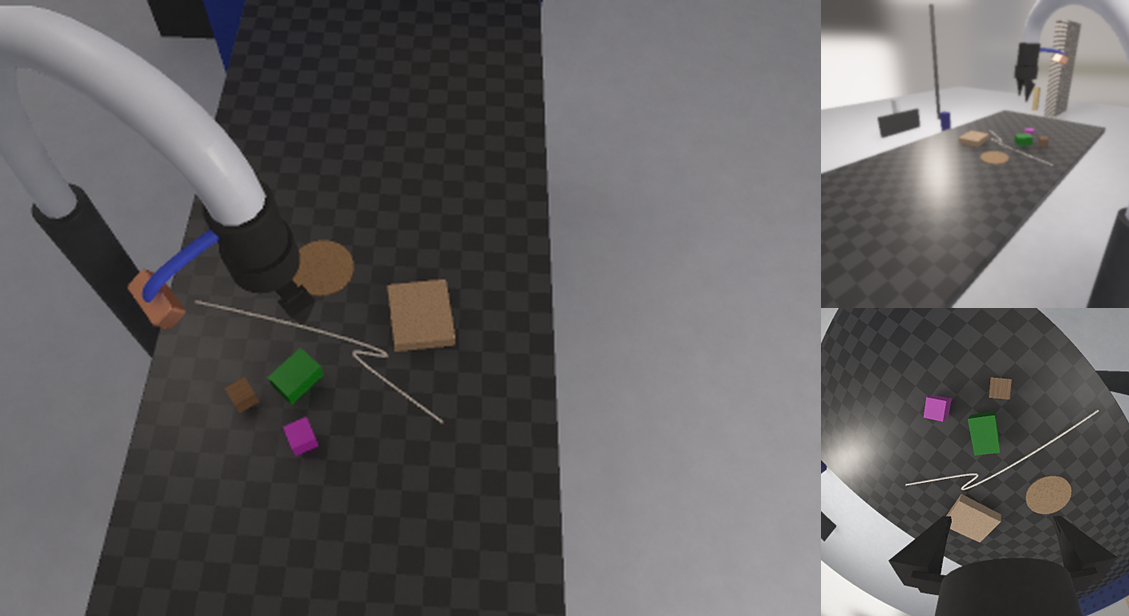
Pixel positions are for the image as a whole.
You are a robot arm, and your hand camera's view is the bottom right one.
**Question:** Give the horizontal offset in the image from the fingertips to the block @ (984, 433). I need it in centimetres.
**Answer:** Roughly 2 cm to the left.

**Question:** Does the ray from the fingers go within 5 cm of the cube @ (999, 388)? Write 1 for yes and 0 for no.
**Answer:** 0

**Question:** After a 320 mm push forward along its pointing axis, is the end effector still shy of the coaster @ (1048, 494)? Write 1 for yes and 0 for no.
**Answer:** 0

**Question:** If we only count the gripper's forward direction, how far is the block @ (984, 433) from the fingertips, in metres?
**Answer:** 0.16 m more.

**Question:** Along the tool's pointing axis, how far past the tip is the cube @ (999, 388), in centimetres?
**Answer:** It's 16 cm.

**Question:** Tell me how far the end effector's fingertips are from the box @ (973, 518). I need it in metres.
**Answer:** That's about 0.24 m.

